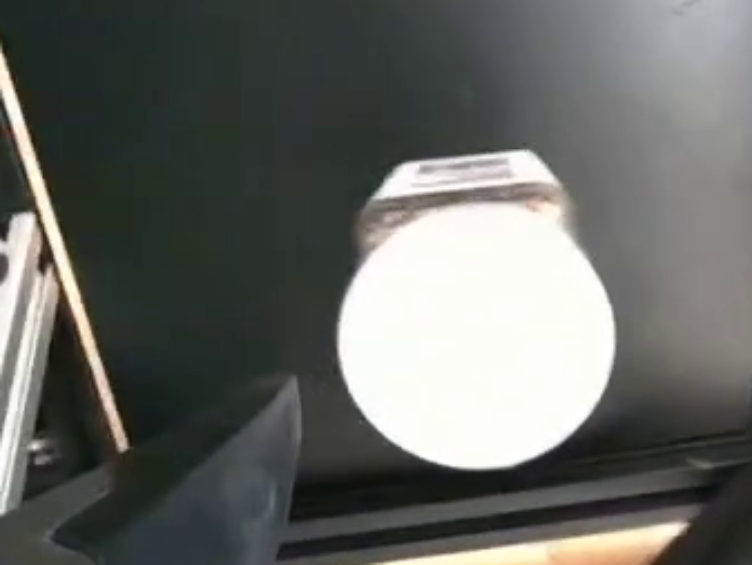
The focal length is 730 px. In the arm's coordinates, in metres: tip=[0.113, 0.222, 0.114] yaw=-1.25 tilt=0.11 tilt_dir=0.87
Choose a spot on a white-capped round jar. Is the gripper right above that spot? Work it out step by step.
White-capped round jar: pixel (478, 331)
Spot straight below the gripper: (531, 357)
Gap right in the image: about -0.009 m
Gap up in the image: about 0.004 m
Image right, in the arm's axes = (cos(yaw), sin(yaw)) = (cos(-1.25), sin(-1.25)) = (0.315, -0.949)
Image up, in the arm's axes = (-sin(yaw), cos(yaw)) = (0.949, 0.315)
Move = gap right * image right + gap up * image up = -0.009 * (0.315, -0.949) + 0.004 * (0.949, 0.315) = (0.001, 0.010) m
Goal = tip + move = (0.113, 0.222) + (0.001, 0.010) = (0.114, 0.232) m
Length of the move = sqrt(0.001^2 + 0.010^2) = 0.010 m
Lined up (within 0.02 m)? 0.010 < 0.02, so yes
